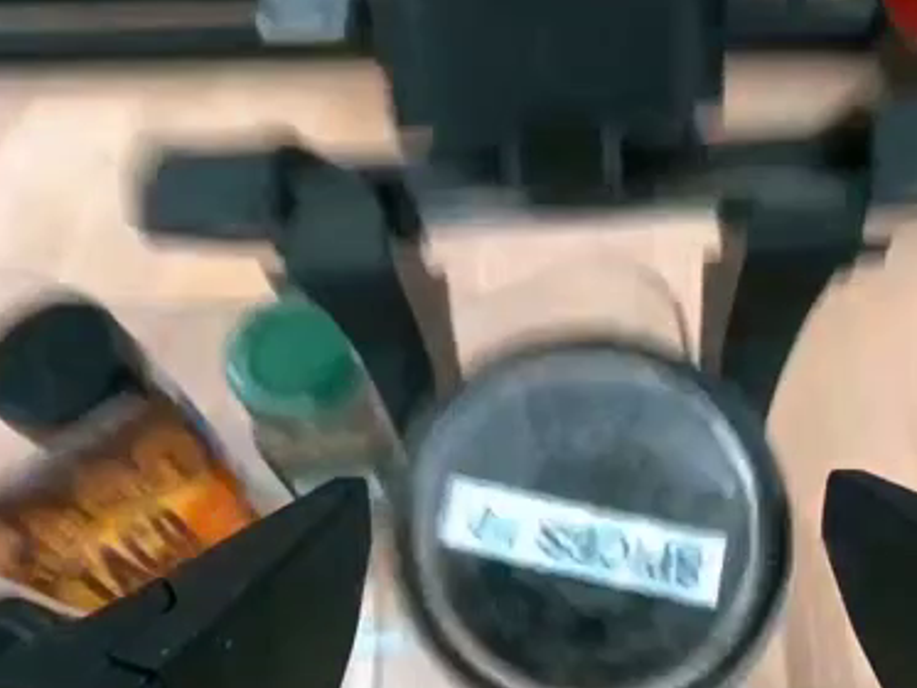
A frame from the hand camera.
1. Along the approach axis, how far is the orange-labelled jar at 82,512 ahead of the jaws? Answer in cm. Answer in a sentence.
In the gripper's forward direction, the gap from the tips to the orange-labelled jar at 82,512 measures 10.1 cm.
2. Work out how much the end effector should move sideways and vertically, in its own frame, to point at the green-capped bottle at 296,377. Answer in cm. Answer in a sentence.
Aligning the claw with the green-capped bottle at 296,377 in the gripper's own frame takes 7.8 cm to the left and 3.2 cm down.
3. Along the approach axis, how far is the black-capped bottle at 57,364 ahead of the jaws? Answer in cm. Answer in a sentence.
In the gripper's forward direction, the gap from the tips to the black-capped bottle at 57,364 measures 12.2 cm.
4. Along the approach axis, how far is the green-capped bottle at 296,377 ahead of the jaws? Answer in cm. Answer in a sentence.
In the gripper's forward direction, the gap from the tips to the green-capped bottle at 296,377 measures 12.7 cm.
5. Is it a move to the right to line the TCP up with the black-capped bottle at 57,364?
No.
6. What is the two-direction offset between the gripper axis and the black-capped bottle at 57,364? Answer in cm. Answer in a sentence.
In the tool frame, pointing the fingers straight at the black-capped bottle at 57,364 calls for a shift of 14.7 cm to the left and 2.6 cm down.
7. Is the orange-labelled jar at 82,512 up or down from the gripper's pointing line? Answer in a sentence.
In the gripper's frame, pointing straight at the orange-labelled jar at 82,512 requires the gripper to move down.
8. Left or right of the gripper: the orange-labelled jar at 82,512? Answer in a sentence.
To bring the tool in line with the orange-labelled jar at 82,512, nudge it left.
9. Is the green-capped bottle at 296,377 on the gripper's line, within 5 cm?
No.
